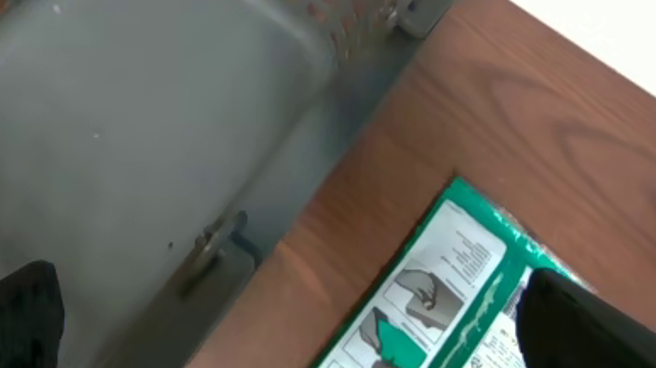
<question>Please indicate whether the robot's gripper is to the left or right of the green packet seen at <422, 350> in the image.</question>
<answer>Left</answer>
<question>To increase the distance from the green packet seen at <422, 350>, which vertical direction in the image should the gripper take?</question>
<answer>Up</answer>
